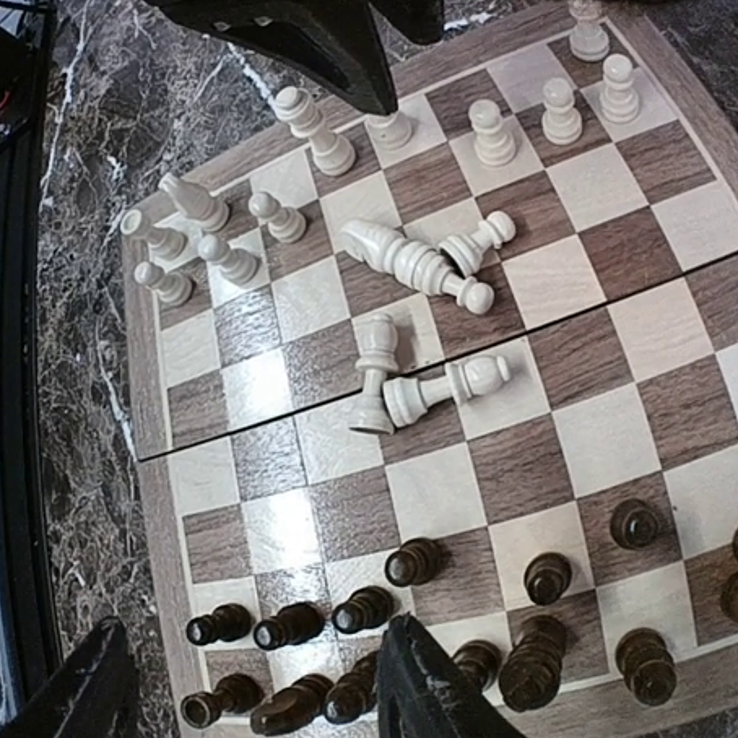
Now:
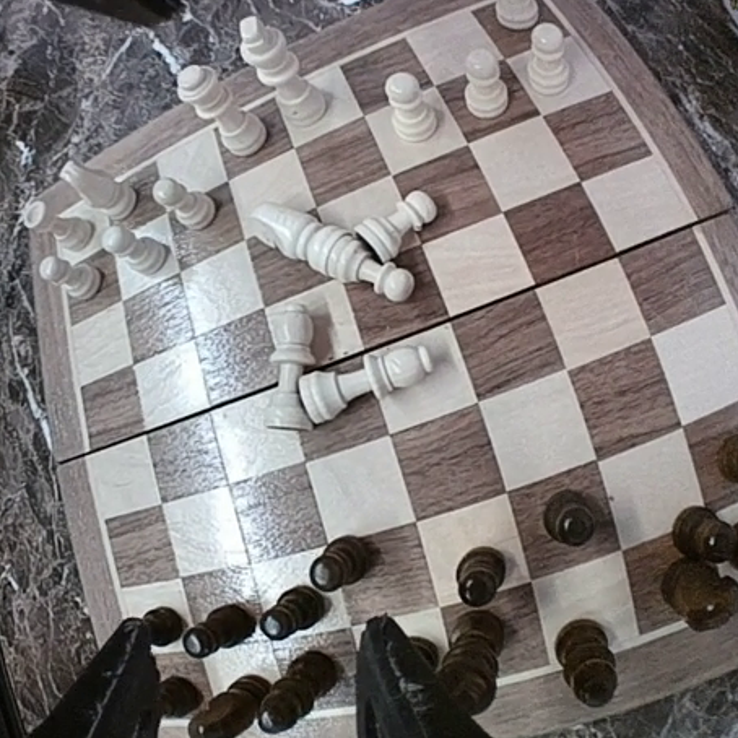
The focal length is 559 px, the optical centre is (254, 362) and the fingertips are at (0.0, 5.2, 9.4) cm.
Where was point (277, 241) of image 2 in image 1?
[365, 255]
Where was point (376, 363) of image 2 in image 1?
[457, 370]
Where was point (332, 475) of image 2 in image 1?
[409, 478]
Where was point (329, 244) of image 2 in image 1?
[415, 258]
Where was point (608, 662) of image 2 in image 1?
[669, 663]
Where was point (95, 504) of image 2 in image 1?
[173, 501]
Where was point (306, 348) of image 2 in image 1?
[390, 356]
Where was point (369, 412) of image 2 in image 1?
[448, 418]
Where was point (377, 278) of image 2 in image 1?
[460, 291]
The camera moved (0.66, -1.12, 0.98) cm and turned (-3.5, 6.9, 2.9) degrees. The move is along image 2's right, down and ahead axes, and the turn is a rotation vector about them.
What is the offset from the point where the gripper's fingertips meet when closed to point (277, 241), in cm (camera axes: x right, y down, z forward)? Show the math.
Same point in image 1: (365, 255)
Lens distortion: small
Corrected for the turn = (365, 255) rotated by (3.5, -6.9, -2.9) degrees = (291, 217)
Parallax in y = 217 - 241 = -24 px
Pixels from centre = 217 - 362 = -145 px
Depth = (focal length * move down - pixels from centre * move ahead) / parallax = (559 * (-1.12) - (-145) * 0.98) / (-24) = (-626.08 - (-142.1)) / (-24) = -483.98 / (-24) = 20.2 cm
Right of the camera = (x - centre x) * depth / focal length = (277 - 254) * 20.2 / 559 = 0.8 cm
Down from the camera = (y - centre y) * depth / focal length = (241 - 362) * 20.2 / 559 = -4.4 cm
From the fingertips = (right, down, depth) - fingertips = (0.8, -4.4, 20.2) - (0.0, 5.2, 9.4) = (0.8, -9.6, 10.8) cm
Between the fingers? no
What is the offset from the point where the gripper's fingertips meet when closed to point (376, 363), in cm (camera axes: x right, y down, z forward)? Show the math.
Same point in image 1: (457, 370)
Lens distortion: small
Corrected for the turn = (457, 370) rotated by (3.5, -6.9, -2.9) degrees = (383, 328)
Parallax in y = 328 - 363 = -35 px
Pixels from centre = 328 - 362 = -34 px
Depth = (focal length * move down - pixels from centre * move ahead) / parallax = (559 * (-1.12) - (-34) * 0.98) / (-35) = (-626.08 - (-33.32)) / (-35) = -592.76 / (-35) = 16.9 cm
Right of the camera = (x - centre x) * depth / focal length = (376 - 254) * 16.9 / 559 = 3.7 cm
Down from the camera = (y - centre y) * depth / focal length = (363 - 362) * 16.9 / 559 = 0.0 cm
From the fingertips = (right, down, depth) - fingertips = (3.7, 0.0, 16.9) - (0.0, 5.2, 9.4) = (3.7, -5.2, 7.5) cm
Between the fingers? no
